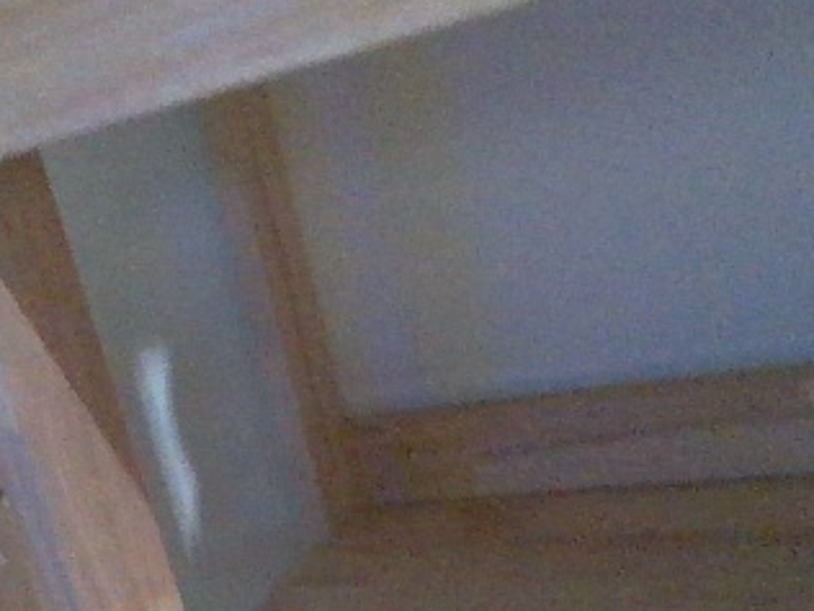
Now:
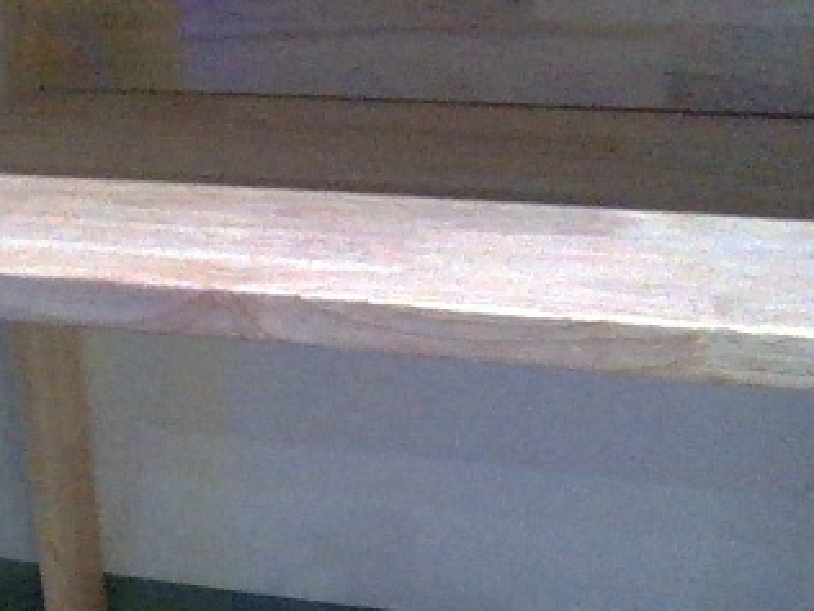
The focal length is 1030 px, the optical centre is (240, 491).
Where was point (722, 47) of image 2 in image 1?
out of view
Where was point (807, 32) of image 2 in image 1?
out of view
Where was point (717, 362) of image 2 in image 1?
out of view
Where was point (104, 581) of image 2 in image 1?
out of view
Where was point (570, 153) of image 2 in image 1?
out of view
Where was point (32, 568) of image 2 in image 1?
out of view
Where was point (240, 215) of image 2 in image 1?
out of view
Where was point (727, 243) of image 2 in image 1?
out of view
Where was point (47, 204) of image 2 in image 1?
out of view
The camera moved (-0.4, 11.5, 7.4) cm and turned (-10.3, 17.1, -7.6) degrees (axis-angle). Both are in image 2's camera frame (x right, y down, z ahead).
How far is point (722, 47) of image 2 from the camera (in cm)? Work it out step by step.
Match in image 1: out of view, so can't triangulate
Depth ≈ 48.6 cm
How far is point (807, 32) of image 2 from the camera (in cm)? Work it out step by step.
Match in image 1: out of view, so can't triangulate
Depth ≈ 47.5 cm
